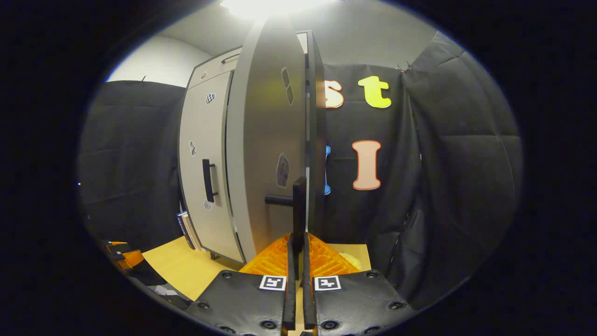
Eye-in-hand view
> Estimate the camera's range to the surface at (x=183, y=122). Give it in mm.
449 mm, roughly.
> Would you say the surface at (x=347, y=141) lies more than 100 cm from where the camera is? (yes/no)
no
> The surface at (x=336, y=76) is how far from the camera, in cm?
Close to 69.9 cm.
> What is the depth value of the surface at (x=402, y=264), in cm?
About 57.0 cm.
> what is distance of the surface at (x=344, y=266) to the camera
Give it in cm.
7.8 cm or so.
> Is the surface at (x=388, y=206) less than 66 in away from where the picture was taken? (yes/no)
yes
